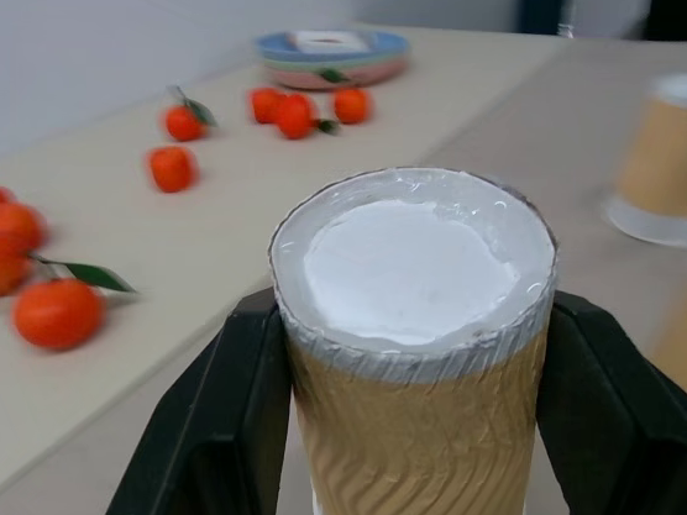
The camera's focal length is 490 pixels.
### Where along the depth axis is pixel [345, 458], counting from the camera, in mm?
About 80 millimetres.

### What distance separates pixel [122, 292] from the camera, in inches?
I'd say 11.7 inches.

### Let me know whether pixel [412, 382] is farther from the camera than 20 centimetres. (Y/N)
N

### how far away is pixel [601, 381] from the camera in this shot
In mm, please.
Maybe 65 millimetres.

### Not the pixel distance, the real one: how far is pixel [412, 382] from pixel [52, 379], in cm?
Straight line: 23.8 centimetres.

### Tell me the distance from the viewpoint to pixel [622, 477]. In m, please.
Around 0.062 metres.

